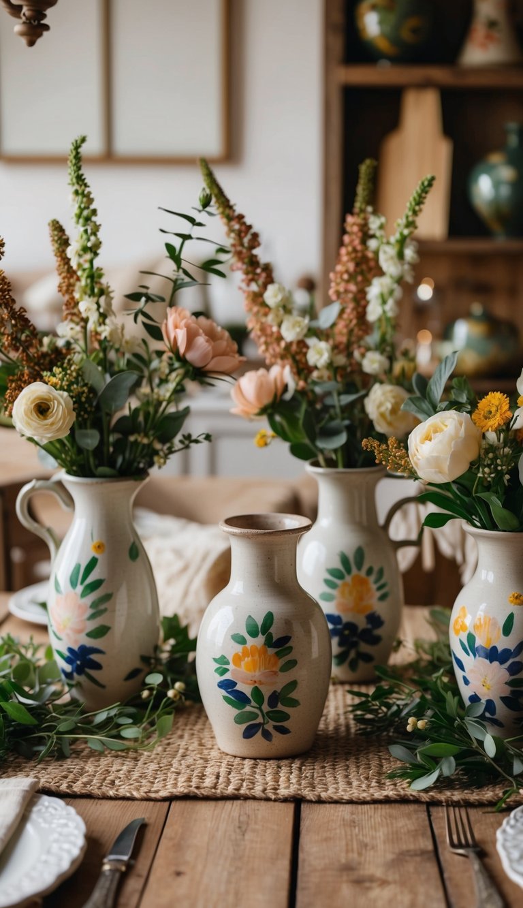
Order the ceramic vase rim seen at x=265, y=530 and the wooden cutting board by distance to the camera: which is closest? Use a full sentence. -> Of the ceramic vase rim seen at x=265, y=530 and the wooden cutting board, nearest the camera position is the ceramic vase rim.
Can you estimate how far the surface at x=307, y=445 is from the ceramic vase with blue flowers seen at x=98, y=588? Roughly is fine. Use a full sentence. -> distance from the ceramic vase with blue flowers seen at x=98, y=588 to the surface at x=307, y=445 is roughly 28 centimeters
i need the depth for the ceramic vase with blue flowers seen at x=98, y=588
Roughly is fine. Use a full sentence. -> Along the camera's viewing axis, the ceramic vase with blue flowers seen at x=98, y=588 is 147 centimeters out.
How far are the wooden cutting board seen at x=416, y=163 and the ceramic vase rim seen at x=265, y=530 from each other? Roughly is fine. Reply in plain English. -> Straight-line distance, the wooden cutting board seen at x=416, y=163 to the ceramic vase rim seen at x=265, y=530: 220 centimeters.
